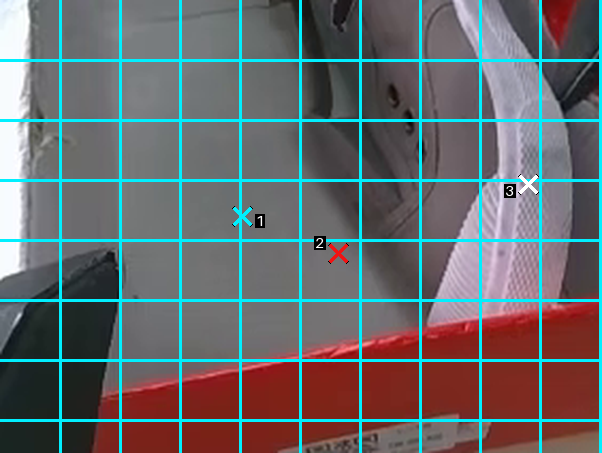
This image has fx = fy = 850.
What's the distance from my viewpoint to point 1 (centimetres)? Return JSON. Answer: {"answer_cm": 27.1}
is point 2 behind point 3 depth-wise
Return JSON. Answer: {"answer": true}
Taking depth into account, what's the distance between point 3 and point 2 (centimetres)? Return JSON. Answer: {"answer_cm": 8.1}
